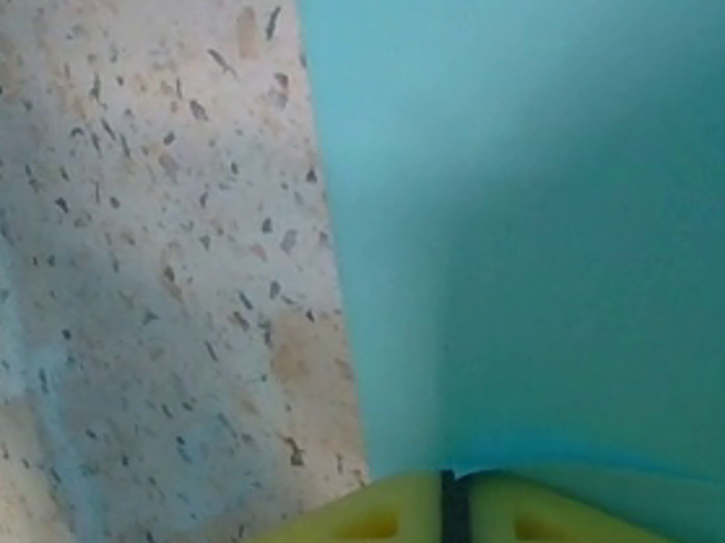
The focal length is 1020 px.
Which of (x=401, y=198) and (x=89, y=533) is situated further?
(x=89, y=533)

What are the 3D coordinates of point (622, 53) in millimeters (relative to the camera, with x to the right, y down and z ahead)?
(18, -15, 68)

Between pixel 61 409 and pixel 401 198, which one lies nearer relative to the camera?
pixel 401 198

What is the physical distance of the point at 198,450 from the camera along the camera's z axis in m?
0.132

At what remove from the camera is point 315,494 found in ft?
0.385

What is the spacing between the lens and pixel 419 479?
3.55 inches

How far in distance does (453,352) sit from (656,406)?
20 millimetres

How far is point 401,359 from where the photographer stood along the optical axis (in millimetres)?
98

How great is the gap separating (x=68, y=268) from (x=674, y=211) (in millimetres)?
94

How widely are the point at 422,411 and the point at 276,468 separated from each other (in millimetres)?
29

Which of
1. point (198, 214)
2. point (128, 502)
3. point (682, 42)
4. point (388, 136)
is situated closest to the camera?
point (682, 42)

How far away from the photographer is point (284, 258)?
106 mm

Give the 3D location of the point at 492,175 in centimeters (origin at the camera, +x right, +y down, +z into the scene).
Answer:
(1.0, -0.8, 8.1)

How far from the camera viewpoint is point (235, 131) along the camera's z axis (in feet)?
0.341

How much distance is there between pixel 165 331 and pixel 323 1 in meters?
0.055

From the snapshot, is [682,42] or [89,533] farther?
[89,533]

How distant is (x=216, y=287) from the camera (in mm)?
116

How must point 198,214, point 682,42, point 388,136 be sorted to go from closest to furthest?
point 682,42, point 388,136, point 198,214

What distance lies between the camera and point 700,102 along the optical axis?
65 mm

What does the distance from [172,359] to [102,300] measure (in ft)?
0.049

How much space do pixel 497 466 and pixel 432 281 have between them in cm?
1.8

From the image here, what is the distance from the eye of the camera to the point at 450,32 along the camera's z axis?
7.8 centimetres

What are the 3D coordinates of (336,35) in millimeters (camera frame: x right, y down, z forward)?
(-2, -21, 88)
